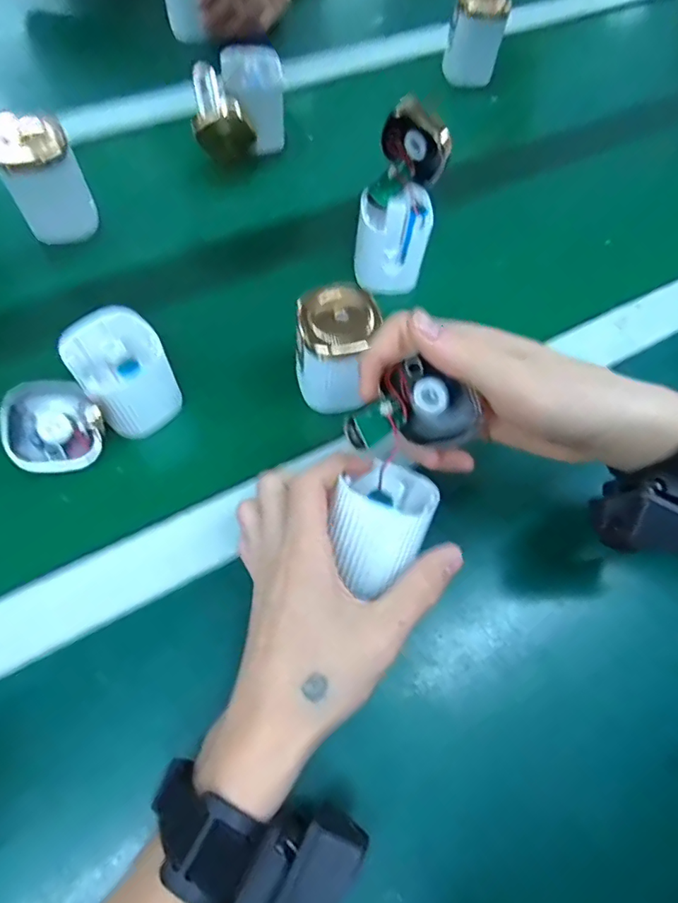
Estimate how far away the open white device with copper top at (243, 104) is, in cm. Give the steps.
Opposite edges: (236, 44), (236, 163)
Actual size: about 11.3 cm
Size in the image = 163 - 44 = 119 px
Focal length: about 500 px
Depth = focal length * actual size / size in the image = 500 * 11.3 / 119 = 47.5 cm
